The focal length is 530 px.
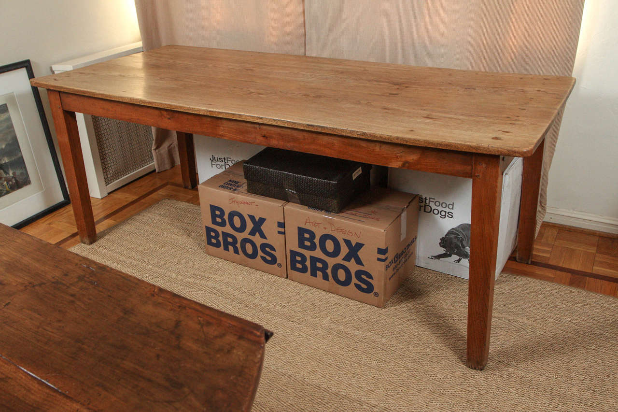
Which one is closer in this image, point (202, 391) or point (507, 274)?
point (202, 391)

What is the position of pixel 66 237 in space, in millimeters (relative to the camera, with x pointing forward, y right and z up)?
(2354, -1077, -139)

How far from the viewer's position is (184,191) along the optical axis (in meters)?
2.75

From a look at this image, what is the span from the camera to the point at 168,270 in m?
2.07

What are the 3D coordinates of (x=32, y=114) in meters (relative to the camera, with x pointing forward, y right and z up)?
(2.41, -1.26, 0.42)

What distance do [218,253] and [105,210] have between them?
80cm

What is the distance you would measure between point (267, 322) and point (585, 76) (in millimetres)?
1495

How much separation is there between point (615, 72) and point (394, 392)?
1.43 meters

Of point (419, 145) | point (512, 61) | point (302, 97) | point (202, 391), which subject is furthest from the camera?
point (512, 61)

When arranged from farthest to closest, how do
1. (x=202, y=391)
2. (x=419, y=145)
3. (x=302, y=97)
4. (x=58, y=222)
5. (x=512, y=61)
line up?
(x=58, y=222)
(x=512, y=61)
(x=302, y=97)
(x=419, y=145)
(x=202, y=391)

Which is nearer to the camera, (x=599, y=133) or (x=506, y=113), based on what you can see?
(x=506, y=113)

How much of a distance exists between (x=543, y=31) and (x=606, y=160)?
61 centimetres

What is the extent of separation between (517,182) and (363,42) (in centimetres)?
85

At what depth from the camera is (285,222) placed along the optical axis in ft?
6.15

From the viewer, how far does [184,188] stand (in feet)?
9.14

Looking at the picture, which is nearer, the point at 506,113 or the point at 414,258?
the point at 506,113

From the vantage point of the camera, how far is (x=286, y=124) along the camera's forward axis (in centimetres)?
147

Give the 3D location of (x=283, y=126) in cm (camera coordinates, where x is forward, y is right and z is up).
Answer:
(151, -7, 23)

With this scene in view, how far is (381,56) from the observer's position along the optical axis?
220cm

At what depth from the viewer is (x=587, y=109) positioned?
6.74 ft

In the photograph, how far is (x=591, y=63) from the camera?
1982mm

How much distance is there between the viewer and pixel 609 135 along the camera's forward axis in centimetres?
205

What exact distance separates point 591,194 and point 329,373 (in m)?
1.39
